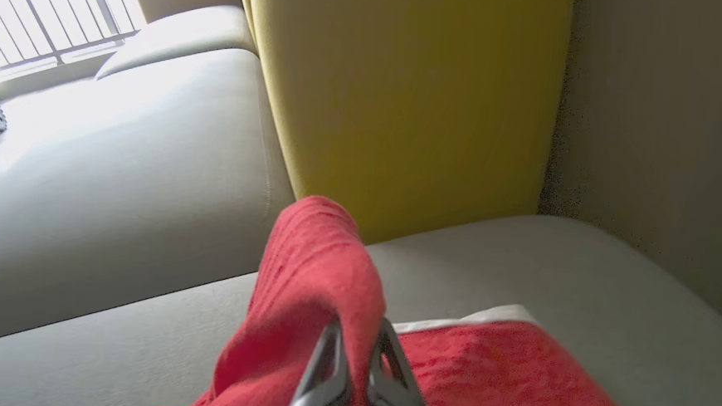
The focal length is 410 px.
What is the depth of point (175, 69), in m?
1.114
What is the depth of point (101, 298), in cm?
52.1
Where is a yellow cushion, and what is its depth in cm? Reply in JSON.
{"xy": [412, 50], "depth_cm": 38.0}
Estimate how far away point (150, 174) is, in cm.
62.4
